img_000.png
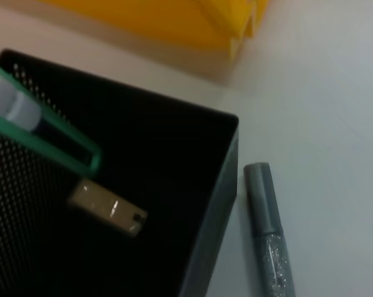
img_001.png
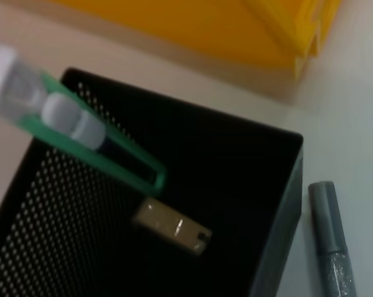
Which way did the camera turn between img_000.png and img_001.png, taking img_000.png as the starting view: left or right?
left

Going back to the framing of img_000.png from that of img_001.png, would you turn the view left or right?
right

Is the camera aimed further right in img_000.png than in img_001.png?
yes

